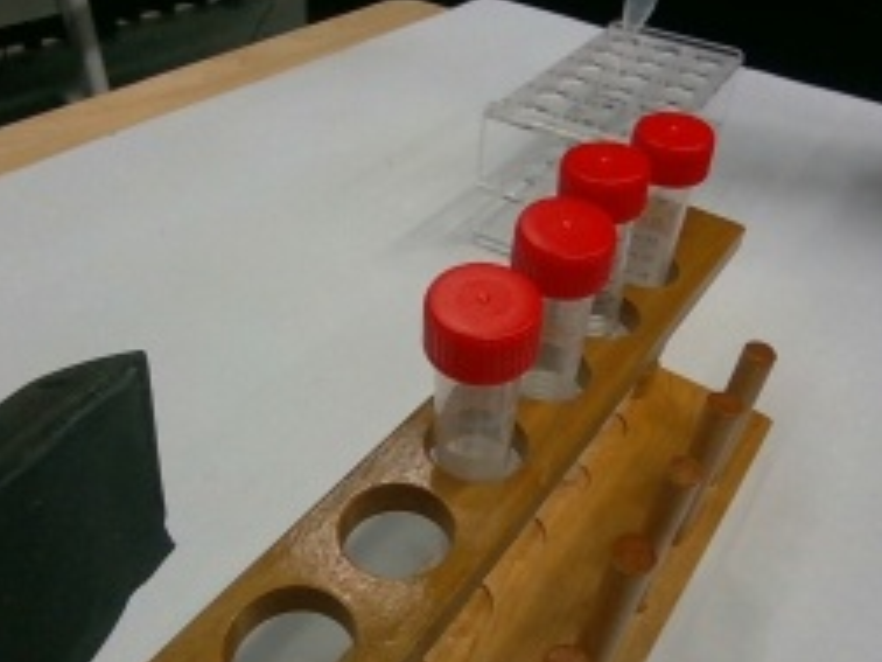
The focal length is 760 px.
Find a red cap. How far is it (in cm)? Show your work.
Position in the image: (481, 306)
Endpoints: (483, 264), (483, 383)
Span in pixels = 383 - 264 = 119 px
Physical span ≈ 2.2 cm
Depth = focal length * physical span / span in pixels = 760 * 2.2 / 119 = 14.1 cm
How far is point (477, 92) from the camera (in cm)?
53.5
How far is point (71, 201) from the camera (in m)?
0.393
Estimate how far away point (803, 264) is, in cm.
39.4
